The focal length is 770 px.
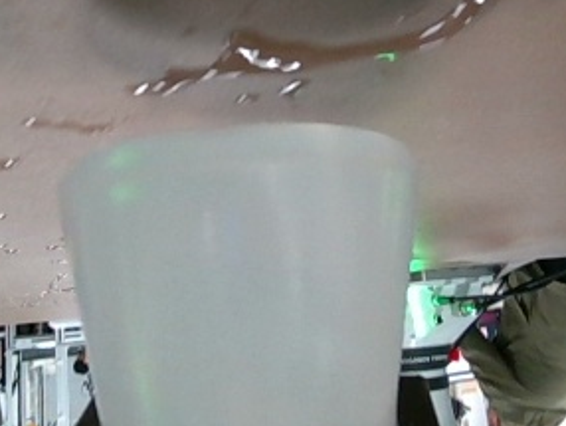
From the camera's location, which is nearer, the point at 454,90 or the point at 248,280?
the point at 248,280

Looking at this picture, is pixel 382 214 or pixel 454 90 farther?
pixel 454 90

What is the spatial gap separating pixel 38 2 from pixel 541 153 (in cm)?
25.1

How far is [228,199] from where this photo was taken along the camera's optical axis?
11.7 centimetres

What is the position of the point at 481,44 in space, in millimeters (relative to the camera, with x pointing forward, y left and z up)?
(181, -48, 41)

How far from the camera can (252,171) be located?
11.8cm

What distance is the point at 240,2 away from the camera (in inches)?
5.74

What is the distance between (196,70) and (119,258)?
72 millimetres

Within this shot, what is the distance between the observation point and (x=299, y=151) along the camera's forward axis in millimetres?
120

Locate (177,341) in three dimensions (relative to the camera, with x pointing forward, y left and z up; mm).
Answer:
(121, 16, -19)

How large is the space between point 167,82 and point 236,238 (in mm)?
85

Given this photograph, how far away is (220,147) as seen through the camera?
0.117m

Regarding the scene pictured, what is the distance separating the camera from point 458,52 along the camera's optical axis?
187mm

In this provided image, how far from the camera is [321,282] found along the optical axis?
0.123 meters

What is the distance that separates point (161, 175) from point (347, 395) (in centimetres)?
4.6

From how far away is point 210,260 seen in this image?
118 millimetres

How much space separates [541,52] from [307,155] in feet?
0.330

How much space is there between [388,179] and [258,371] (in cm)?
3.9

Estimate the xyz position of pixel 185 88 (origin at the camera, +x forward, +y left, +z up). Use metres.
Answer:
(0.197, 0.025, 0.032)

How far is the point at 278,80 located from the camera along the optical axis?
0.648ft

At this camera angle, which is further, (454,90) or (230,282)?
(454,90)
